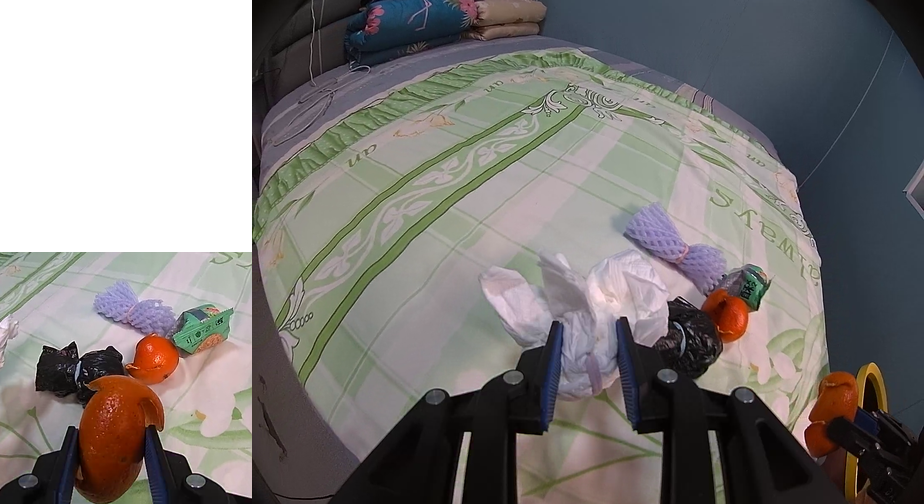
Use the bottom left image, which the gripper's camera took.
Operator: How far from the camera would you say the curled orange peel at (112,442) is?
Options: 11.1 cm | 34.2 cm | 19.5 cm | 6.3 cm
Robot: 11.1 cm
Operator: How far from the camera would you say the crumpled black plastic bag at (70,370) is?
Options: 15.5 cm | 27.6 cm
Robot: 27.6 cm
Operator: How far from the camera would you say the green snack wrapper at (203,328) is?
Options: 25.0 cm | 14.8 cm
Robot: 25.0 cm
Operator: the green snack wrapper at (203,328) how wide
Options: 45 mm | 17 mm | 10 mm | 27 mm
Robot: 45 mm
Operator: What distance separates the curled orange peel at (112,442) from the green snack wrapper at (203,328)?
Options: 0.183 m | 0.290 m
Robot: 0.183 m
